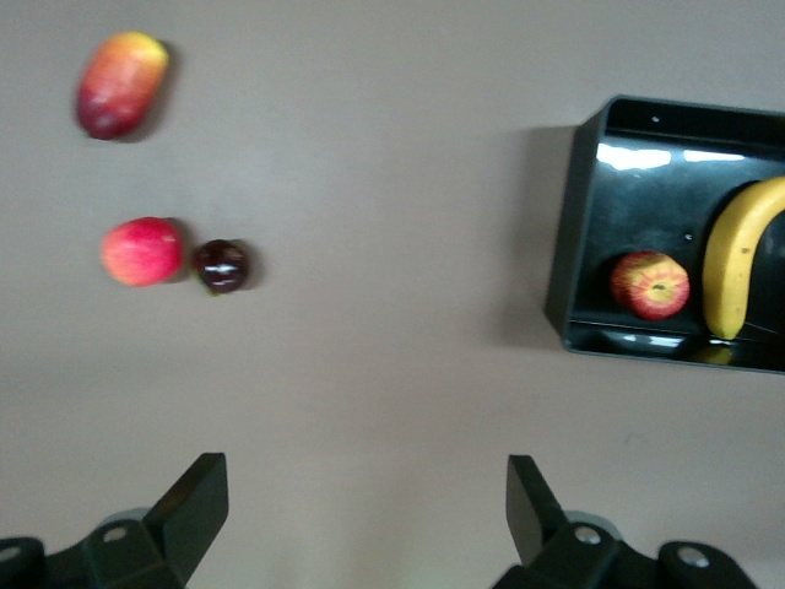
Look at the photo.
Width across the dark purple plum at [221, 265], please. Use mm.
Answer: 58 millimetres
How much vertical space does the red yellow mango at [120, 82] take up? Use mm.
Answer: 56 millimetres
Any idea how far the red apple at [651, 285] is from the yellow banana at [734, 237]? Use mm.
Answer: 110 millimetres
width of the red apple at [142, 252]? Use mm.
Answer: 82 millimetres
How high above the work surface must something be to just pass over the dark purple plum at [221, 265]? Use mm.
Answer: 52 millimetres
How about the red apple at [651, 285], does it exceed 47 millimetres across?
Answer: yes
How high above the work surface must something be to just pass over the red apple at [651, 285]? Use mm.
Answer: 67 millimetres
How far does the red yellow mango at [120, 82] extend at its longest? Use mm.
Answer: 119 millimetres
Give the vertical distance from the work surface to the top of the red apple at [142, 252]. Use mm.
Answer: 67 millimetres
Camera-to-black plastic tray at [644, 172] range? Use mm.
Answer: 530 millimetres
